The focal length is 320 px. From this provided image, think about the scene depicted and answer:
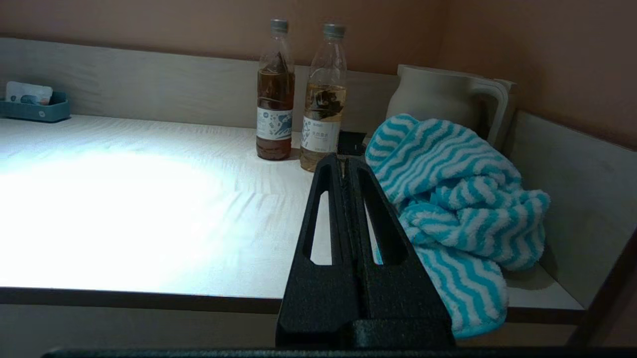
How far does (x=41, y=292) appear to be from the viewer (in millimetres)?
270

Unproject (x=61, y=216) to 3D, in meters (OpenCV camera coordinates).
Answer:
(-0.297, 0.043, 0.366)

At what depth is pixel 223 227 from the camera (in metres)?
0.380

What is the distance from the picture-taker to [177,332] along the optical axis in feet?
0.970

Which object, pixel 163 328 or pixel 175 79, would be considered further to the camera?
pixel 175 79

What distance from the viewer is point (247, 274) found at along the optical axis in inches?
12.23

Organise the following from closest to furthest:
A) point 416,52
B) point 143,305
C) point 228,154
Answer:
point 143,305 < point 228,154 < point 416,52

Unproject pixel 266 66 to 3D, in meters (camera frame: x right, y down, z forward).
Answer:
(-0.088, -0.190, 0.534)

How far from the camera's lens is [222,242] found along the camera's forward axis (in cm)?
35.3

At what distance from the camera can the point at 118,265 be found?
30.5 cm

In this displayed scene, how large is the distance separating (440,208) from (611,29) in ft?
0.821

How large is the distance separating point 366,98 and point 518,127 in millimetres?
383

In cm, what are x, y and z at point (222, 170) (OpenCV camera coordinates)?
(-16.1, -1.6, 53.0)

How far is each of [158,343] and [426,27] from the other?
2.422ft

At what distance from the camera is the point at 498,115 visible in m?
0.416

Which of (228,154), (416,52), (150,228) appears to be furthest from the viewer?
(416,52)

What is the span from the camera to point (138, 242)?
0.339m

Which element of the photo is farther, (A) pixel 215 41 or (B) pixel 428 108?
(A) pixel 215 41

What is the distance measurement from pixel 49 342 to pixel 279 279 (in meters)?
0.218

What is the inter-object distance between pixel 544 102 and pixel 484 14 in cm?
23.6

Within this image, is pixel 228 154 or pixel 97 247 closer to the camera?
pixel 97 247

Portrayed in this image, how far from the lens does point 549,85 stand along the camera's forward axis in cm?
39.8

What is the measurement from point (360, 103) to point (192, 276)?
0.569 metres
